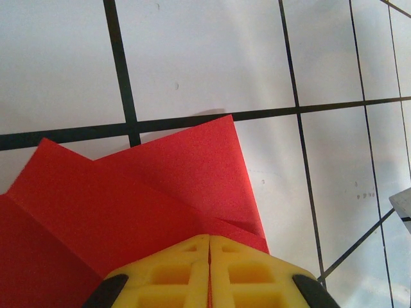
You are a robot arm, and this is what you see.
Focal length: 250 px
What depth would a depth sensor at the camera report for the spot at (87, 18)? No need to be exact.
approx. 3 in
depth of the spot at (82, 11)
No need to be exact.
approx. 3 in
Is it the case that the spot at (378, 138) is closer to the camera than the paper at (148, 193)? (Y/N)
N
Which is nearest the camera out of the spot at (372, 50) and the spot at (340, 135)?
the spot at (340, 135)
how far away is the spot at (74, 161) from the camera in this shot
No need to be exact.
approx. 3 in
